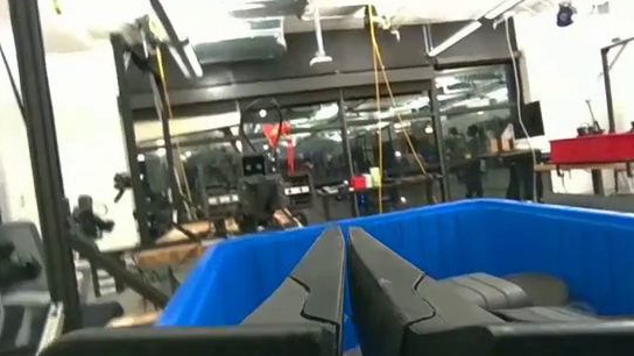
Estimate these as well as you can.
- What's the distance to point (402,216) from the camera position?
- About 58.8 cm
- Determine whether point (497,234) or point (325,105) is closer to the camera.
- Point (497,234)
- camera to point (27,62) distance pls
- About 68.5 cm
- distance from point (27,62) to point (402,216)?
- About 72.2 cm
- Point (85,226) and point (5,100): which of them is farther from the lens?
- Point (5,100)
- i need the depth for point (435,237)
- About 59.1 cm
- If I drew a straight line from point (5,100) to point (435,237), how long would it be?
- About 432.8 cm
